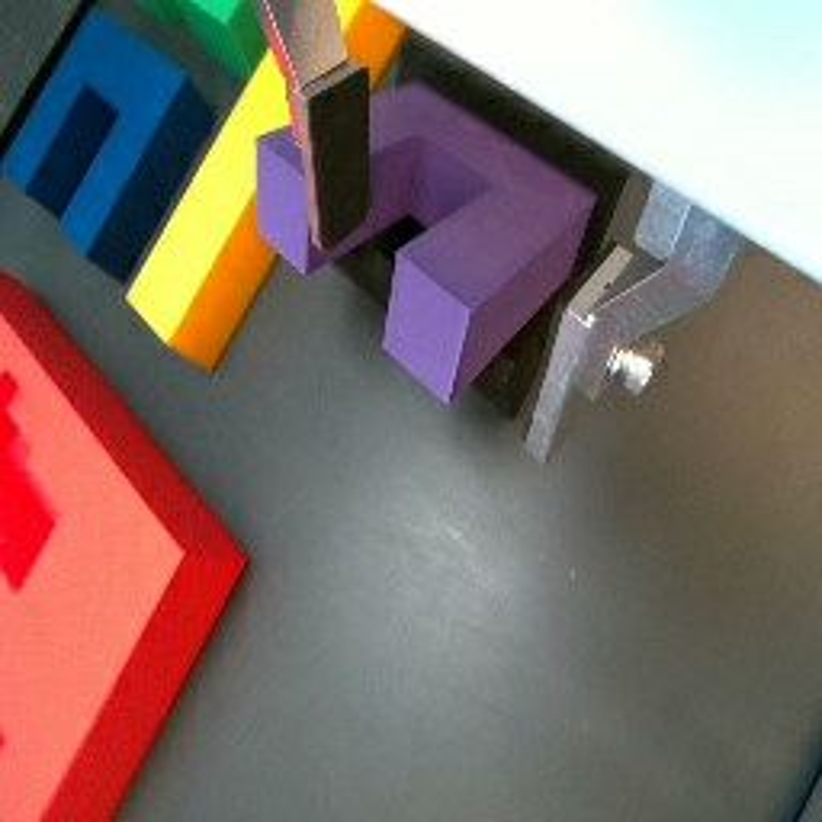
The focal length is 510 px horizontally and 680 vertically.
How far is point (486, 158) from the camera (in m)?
0.214
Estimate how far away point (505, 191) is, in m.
0.200
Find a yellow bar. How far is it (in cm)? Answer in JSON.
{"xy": [210, 261], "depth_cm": 25.5}
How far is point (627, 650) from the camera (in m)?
0.208
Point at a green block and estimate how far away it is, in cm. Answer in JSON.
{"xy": [229, 30], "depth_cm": 27.5}
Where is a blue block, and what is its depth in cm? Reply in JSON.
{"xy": [117, 130], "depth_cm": 30.0}
